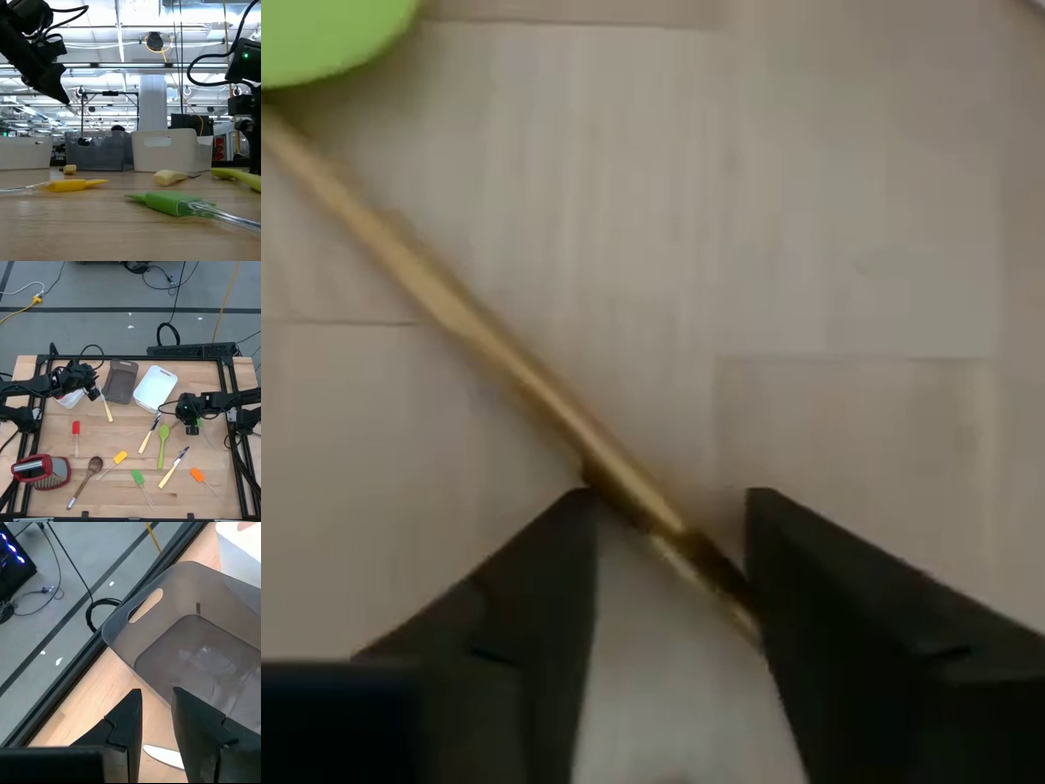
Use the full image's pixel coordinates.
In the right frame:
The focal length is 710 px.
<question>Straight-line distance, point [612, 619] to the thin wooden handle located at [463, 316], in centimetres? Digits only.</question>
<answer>4.8</answer>
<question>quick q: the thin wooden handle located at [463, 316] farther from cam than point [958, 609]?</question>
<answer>yes</answer>
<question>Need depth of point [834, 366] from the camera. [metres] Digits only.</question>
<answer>0.105</answer>
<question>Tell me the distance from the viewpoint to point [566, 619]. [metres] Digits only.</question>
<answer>0.076</answer>
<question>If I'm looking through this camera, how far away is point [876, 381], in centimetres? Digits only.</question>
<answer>10.6</answer>
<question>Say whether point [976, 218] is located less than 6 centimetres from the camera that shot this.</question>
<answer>no</answer>
